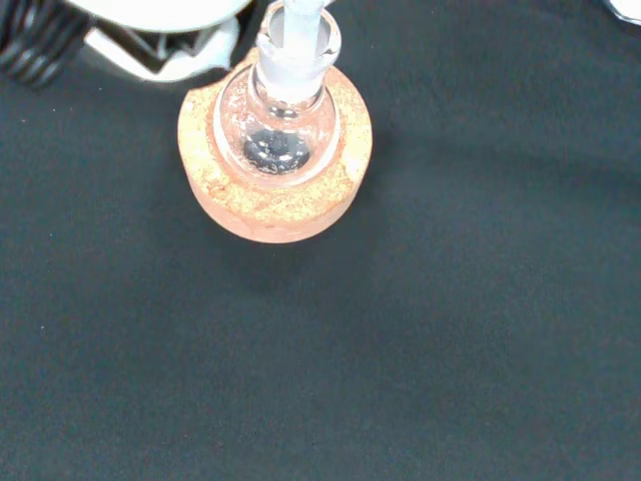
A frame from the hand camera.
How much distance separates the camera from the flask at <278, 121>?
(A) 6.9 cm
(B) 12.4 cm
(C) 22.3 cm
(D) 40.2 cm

(C)

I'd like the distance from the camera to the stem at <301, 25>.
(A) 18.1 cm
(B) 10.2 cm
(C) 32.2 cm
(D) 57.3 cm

(A)

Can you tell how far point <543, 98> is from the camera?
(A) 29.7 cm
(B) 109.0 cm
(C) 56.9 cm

(A)

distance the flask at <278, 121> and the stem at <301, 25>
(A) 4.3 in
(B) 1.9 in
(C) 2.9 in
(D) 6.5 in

(B)

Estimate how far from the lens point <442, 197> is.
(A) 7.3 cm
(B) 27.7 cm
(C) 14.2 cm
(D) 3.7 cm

(B)

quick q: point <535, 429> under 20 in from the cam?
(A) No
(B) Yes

(B)

